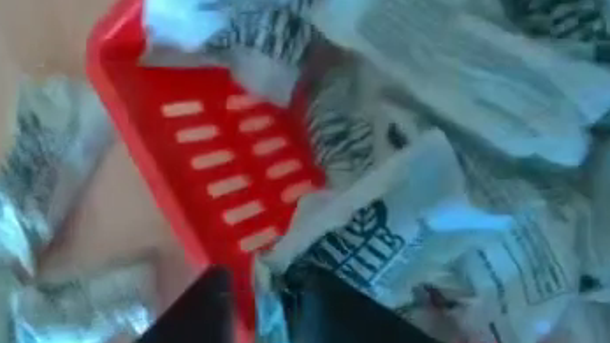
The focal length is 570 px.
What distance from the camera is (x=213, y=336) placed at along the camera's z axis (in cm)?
7.4

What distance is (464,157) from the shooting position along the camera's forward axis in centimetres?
11.5

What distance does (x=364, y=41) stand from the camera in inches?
4.83

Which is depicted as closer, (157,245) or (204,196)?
(204,196)

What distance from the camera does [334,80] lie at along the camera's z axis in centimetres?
12.9

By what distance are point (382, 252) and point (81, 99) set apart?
0.312 feet

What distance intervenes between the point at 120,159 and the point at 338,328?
93mm

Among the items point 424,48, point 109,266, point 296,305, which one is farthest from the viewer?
point 109,266

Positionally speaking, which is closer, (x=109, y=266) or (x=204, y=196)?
(x=204, y=196)

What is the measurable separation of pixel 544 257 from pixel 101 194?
0.349 ft

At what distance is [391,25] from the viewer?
0.123 m

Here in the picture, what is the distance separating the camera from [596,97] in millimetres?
121

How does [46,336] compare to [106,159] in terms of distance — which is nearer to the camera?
[46,336]

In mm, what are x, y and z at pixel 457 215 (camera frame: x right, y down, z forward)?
(27, 8, 110)

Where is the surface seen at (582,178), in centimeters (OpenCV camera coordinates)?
(5.6, 0.2, 12.6)

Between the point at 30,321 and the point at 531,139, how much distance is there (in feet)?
0.386

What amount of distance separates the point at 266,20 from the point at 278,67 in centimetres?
1.1

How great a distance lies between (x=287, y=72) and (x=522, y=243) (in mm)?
59

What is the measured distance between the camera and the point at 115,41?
0.349 ft

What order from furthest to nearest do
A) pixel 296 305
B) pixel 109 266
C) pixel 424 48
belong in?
pixel 109 266
pixel 424 48
pixel 296 305

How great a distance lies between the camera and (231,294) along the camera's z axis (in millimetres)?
90

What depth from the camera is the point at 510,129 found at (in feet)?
0.383

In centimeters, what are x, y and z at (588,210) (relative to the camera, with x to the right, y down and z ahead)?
(5.7, 0.8, 12.5)
